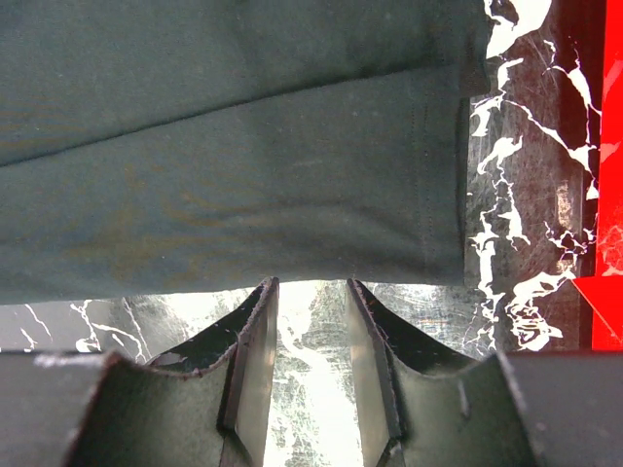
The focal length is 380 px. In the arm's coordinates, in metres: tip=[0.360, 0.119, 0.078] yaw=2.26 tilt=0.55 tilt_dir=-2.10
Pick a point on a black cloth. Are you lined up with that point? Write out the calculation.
Black cloth: pixel (193, 146)
Where the gripper would land: (337, 229)
Offset right in the picture ≈ -0.080 m
Offset up in the picture ≈ 0.044 m
Picture right, in the arm's axes = (cos(yaw), sin(yaw)) = (cos(2.26), sin(2.26)) = (-0.636, 0.772)
Picture up, in the arm's axes = (-sin(yaw), cos(yaw)) = (-0.772, -0.636)
Move = offset right · picture right + offset up · picture up = -0.080 · (-0.636, 0.772) + 0.044 · (-0.772, -0.636) = (0.017, -0.090) m
Goal = tip + move = (0.360, 0.119) + (0.017, -0.090) = (0.377, 0.029) m
Length of the move = √(0.017² + (-0.090)²) = 0.092 m
Lined up (within 0.02 m)? 0.092 ≥ 0.02, so no
